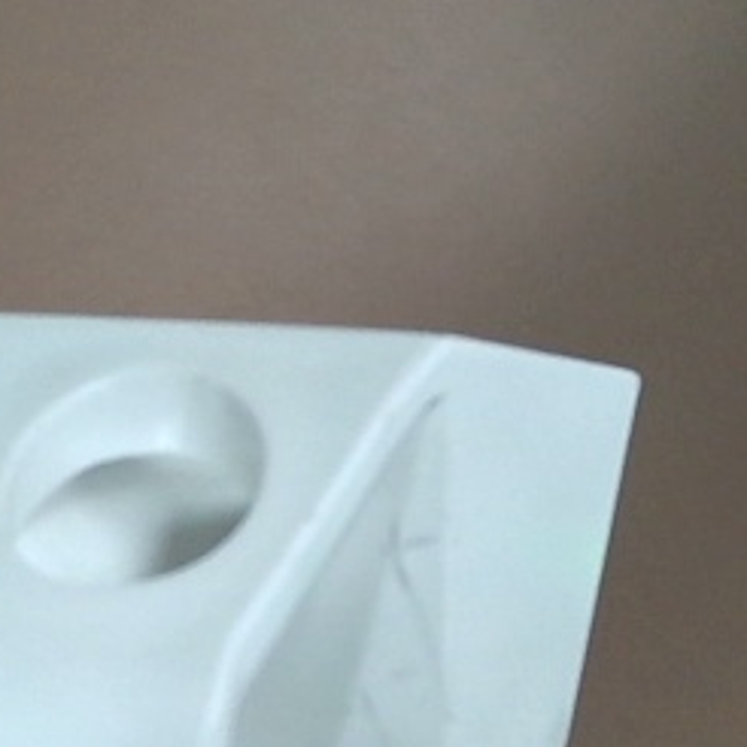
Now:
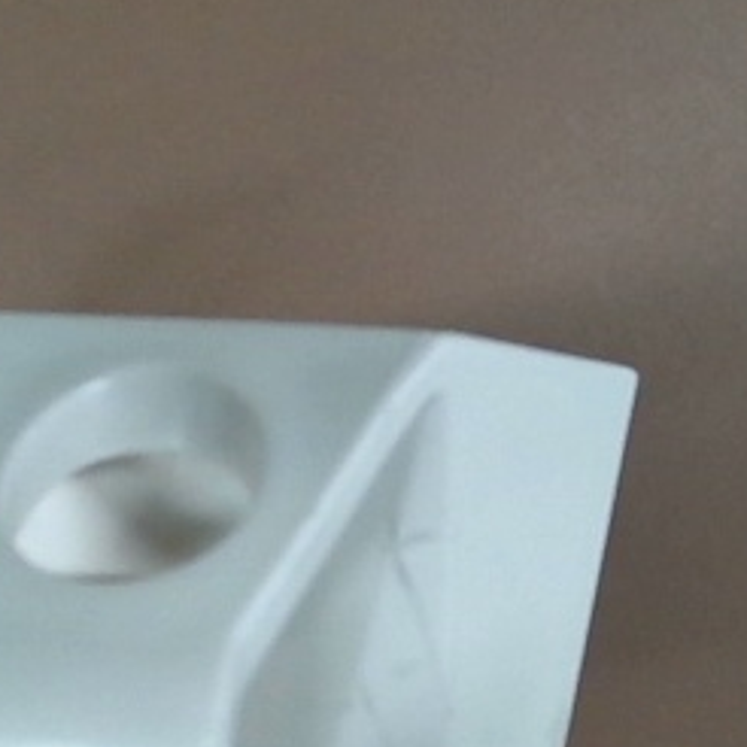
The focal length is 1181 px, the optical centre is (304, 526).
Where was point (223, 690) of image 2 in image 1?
moved
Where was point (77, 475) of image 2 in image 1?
moved
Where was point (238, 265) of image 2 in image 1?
out of view
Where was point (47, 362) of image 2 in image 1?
moved
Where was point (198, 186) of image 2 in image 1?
out of view
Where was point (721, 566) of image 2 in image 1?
out of view
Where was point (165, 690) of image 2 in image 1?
moved
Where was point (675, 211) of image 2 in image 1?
out of view
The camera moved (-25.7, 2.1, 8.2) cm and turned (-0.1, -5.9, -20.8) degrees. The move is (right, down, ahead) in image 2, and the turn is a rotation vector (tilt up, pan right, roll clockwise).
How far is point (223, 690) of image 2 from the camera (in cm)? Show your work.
Match in image 1: it moved, so can't triangulate
Depth ≈ 8.7 cm
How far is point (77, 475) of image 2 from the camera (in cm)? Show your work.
Match in image 1: it moved, so can't triangulate
Depth ≈ 11.1 cm
